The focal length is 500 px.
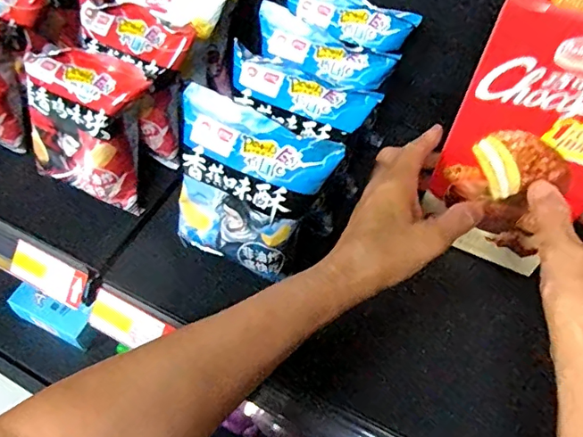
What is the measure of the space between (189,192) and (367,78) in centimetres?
19.4

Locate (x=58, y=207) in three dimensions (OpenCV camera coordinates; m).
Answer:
(-0.444, -0.022, 0.911)

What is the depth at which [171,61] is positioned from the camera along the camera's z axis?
18.98 inches

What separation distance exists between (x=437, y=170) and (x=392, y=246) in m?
0.134

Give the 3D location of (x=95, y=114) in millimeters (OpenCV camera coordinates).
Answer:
(-176, -93, 432)

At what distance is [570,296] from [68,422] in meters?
0.314

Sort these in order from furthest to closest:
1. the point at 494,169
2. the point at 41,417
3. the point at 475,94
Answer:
the point at 494,169
the point at 475,94
the point at 41,417

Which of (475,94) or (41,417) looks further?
(475,94)

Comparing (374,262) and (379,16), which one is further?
(379,16)

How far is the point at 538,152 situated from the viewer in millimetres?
407

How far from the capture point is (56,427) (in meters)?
0.275

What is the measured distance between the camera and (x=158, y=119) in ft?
1.708

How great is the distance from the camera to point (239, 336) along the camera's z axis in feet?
1.057

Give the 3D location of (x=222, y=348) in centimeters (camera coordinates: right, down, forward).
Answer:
(-4.5, 8.4, 31.9)

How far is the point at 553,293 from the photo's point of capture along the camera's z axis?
1.100 ft

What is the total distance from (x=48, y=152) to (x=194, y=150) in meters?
0.185

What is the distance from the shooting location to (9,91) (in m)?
0.539

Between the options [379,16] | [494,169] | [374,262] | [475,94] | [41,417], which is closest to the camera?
[41,417]

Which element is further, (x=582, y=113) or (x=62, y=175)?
(x=62, y=175)

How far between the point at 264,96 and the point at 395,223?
167mm

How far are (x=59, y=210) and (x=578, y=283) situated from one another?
85.9cm

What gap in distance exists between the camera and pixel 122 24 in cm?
48.1

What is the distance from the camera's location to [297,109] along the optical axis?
0.440m
